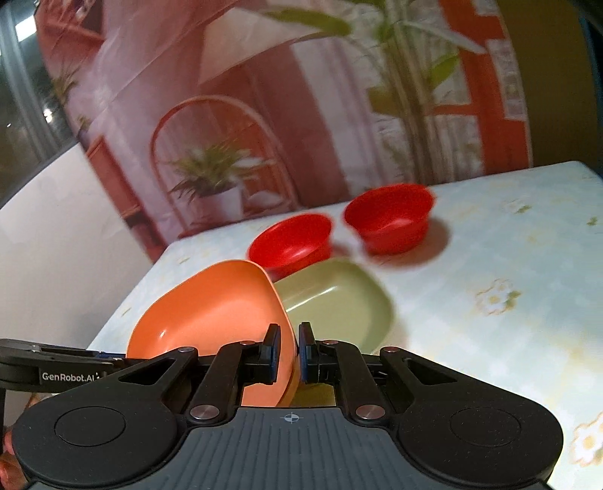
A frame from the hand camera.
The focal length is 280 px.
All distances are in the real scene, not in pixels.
From pixel 272,81 to pixel 50,193 it is 40 in.
The distance from the camera to pixel 381,267 is 13 in.
In the depth comparison of pixel 305,338 and pixel 198,72, the closer one is pixel 305,338.
In camera coordinates, pixel 50,193 has a depth of 32 in.
Pixel 121,72 and pixel 323,293 are 30 in apart.
In camera coordinates, pixel 121,72 has a depth of 21 in.
Pixel 323,293 appears at a camera distance of 12 in.
Pixel 272,81 is at a depth of 19 in.
